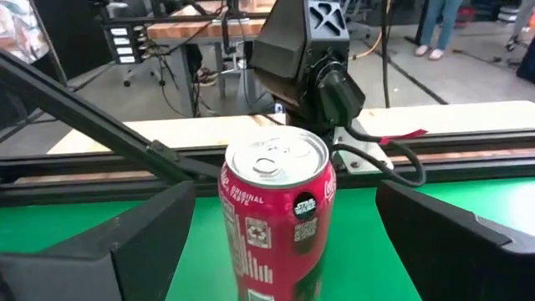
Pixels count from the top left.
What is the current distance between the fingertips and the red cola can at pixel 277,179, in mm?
16
